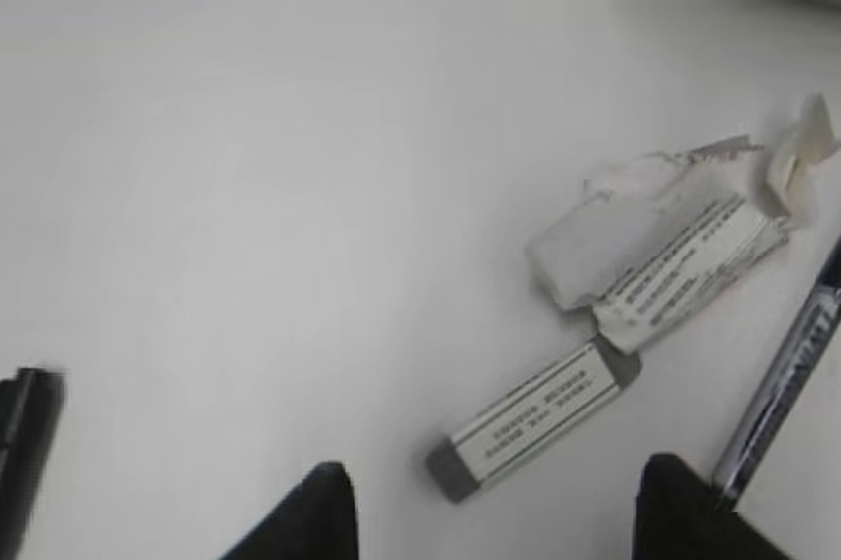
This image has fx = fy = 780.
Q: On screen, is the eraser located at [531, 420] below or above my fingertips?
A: In the image, the eraser located at [531, 420] is above the fingertips.
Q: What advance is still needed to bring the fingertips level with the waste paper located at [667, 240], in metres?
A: Something like 0.087 metres.
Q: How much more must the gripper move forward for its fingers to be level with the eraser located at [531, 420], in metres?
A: Around 0.078 metres forward.
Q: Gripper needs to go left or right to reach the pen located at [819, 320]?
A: Confirmed: right.
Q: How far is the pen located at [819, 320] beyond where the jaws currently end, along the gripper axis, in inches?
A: Roughly 4.0 inches.
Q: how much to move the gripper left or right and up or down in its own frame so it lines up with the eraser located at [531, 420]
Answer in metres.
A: It's 0.009 metres to the right and 0.026 metres down in the gripper's frame.
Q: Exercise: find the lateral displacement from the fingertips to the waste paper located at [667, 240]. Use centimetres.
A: 4.2 centimetres to the right, more or less.
